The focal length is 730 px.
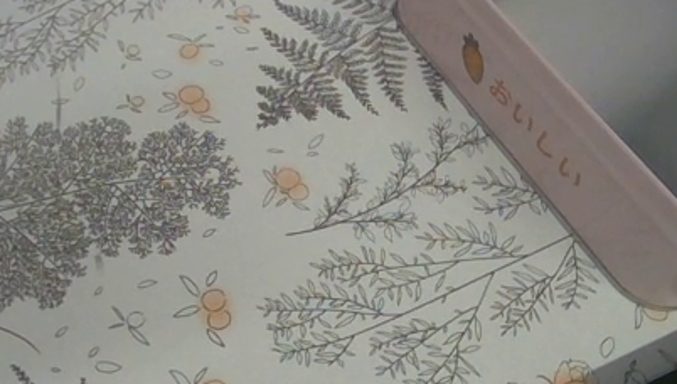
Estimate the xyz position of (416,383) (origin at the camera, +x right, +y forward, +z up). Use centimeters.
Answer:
(2.7, 27.9, -7.1)

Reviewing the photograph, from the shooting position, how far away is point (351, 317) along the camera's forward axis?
0.287 m

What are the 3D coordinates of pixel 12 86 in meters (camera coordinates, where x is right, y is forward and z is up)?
(-0.149, 0.315, 0.049)

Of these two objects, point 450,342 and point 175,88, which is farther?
point 175,88

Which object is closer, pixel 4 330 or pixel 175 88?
pixel 4 330

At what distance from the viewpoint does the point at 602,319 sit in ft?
0.980

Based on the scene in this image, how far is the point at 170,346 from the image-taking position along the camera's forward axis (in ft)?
0.896

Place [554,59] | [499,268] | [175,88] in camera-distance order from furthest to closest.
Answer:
[554,59] → [175,88] → [499,268]

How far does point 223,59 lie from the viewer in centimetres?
33.3

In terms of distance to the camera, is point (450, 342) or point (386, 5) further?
point (386, 5)

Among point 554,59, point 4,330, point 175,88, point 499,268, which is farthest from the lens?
point 554,59

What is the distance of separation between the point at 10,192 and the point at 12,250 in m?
0.027

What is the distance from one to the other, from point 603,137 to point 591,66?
0.300 feet

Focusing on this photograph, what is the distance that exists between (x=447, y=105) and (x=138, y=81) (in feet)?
0.452

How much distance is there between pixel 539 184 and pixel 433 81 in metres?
0.064

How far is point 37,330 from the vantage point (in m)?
0.269

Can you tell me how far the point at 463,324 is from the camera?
291 mm

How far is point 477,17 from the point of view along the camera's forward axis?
0.297 meters

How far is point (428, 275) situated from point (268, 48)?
0.415 ft

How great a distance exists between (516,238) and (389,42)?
0.106m

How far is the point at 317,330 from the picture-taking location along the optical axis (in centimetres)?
28.3

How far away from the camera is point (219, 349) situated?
27.5 cm

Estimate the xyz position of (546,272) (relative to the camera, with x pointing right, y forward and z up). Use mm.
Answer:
(79, 304, -31)
